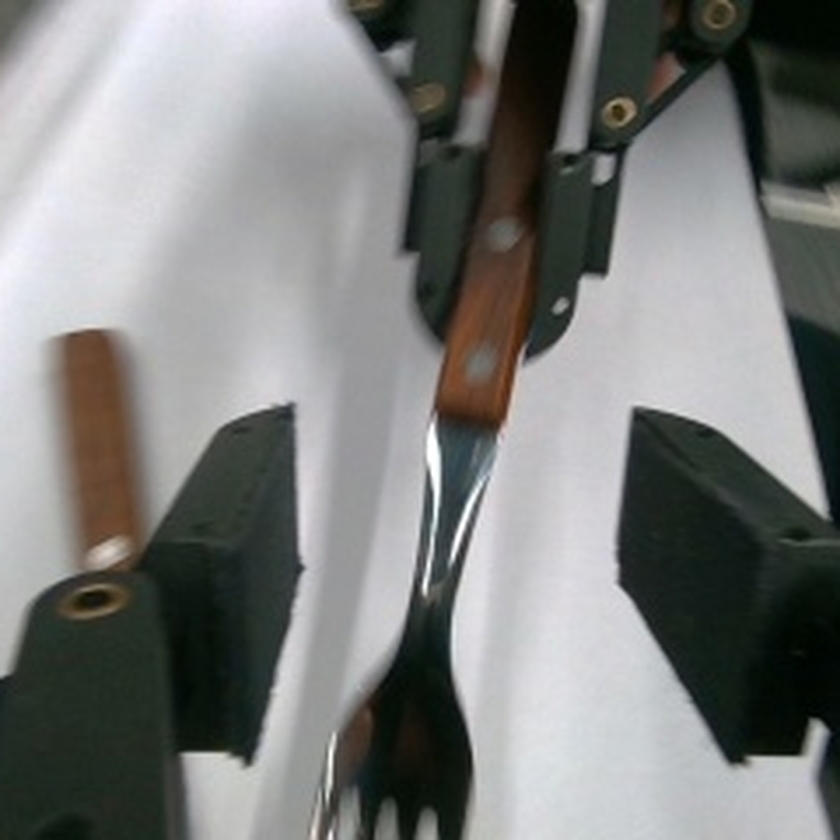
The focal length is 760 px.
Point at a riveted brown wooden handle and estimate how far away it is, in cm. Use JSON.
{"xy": [99, 414], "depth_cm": 17.9}
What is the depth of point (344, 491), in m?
0.185
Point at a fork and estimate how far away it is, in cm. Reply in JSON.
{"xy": [397, 761], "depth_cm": 12.5}
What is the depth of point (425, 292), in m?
0.151
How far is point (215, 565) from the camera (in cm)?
7.0
